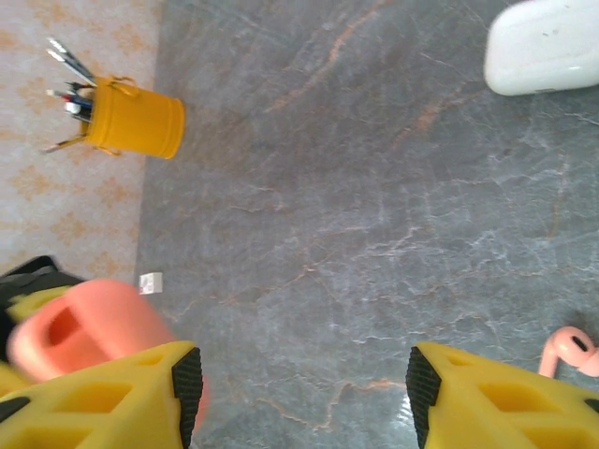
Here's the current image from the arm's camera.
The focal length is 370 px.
how far between the point at column 203, row 286 and the white case at pixel column 543, row 48
1. 931 millimeters
2. 608 millimeters
3. 397 millimeters
4. 259 millimeters
3

how far away is the white case at pixel column 543, row 48 from the camera in this shot
1. 102 millimeters
2. 167 millimeters
2

Camera-wise, the point at column 389, row 145 or the point at column 321, row 282, which is closer?
1. the point at column 321, row 282
2. the point at column 389, row 145
2

How much greater is the camera distance to the point at column 203, row 286 than to the point at column 287, row 30?
1. 94 millimeters
2. 164 millimeters
3. 286 millimeters
4. 499 millimeters
1

Along the viewing direction, how far away is the point at column 269, row 170?
1. 184 millimeters
2. 702 millimeters
3. 94 millimeters
4. 360 millimeters
4

i need the depth for the point at column 341, row 150
1. 536 millimeters
2. 289 millimeters
2

